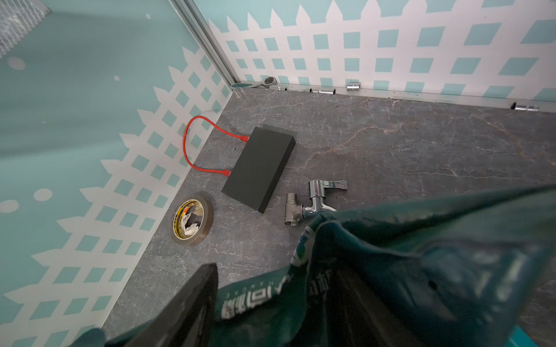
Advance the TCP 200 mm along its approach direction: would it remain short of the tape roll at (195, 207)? Yes.
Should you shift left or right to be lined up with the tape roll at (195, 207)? left
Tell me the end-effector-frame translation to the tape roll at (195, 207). 178 mm left, 181 mm down, 289 mm forward.
